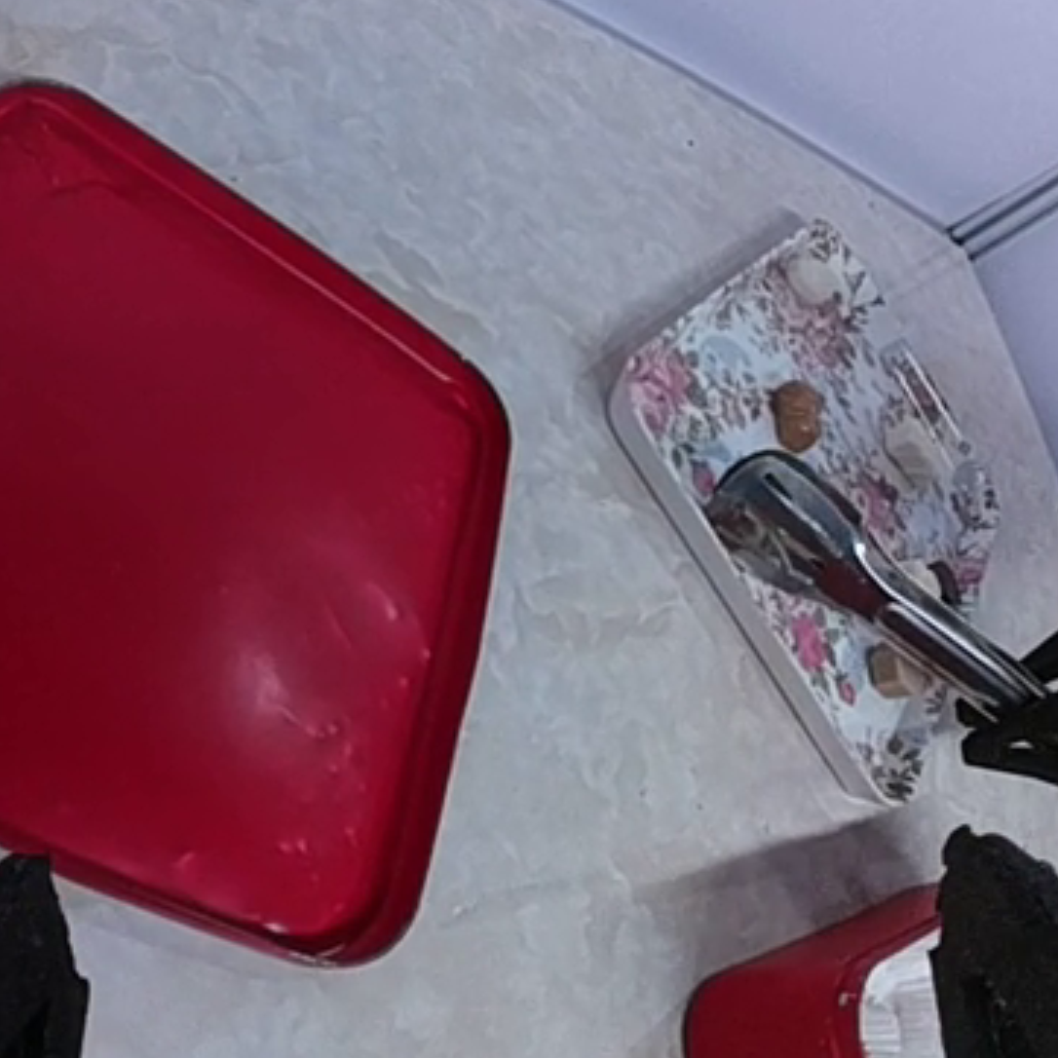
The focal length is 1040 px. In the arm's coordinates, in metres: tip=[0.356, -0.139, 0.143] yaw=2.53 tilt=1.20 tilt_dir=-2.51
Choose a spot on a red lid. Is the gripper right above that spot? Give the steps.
Red lid: at (80, 550)
Spot straight below the gripper: (78, 959)
Offset right in the image ≈ -0.014 m
Offset up in the image ≈ 0.091 m
Image right, in the arm's axes = (cos(yaw), sin(yaw)) = (cos(2.53), sin(2.53)) = (-0.819, 0.574)
Image up, in the arm's axes = (-sin(yaw), cos(yaw)) = (-0.574, -0.819)
Move = offset right · image right + offset up · image up = -0.014 · (-0.819, 0.574) + 0.091 · (-0.574, -0.819) = (-0.041, -0.083) m
New position = tip + move = (0.356, -0.139) + (-0.041, -0.083) = (0.315, -0.222) m
Distance to move = √((-0.041)² + (-0.083)²) = 0.093 m
Lined up (within 0.02 m)? 0.093 ≥ 0.02, so no
